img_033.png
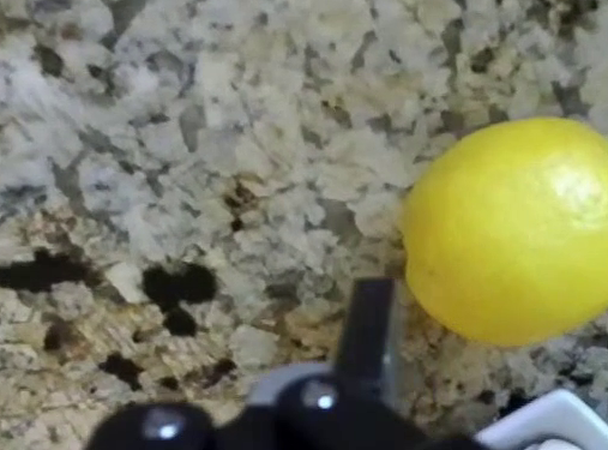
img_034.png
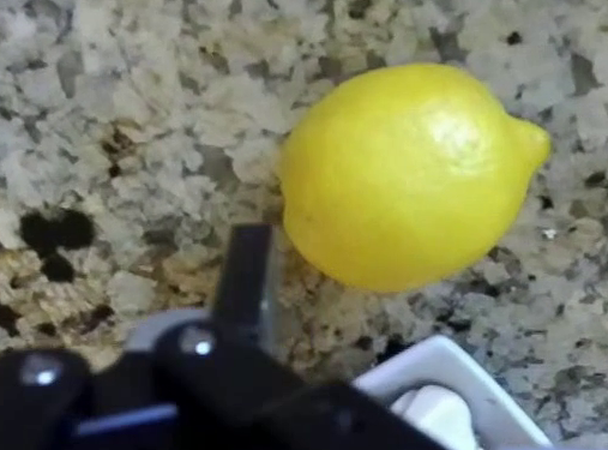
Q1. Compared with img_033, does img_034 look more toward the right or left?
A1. Right.

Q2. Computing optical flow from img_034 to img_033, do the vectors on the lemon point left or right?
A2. Right.

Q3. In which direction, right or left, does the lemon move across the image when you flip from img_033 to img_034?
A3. Left.

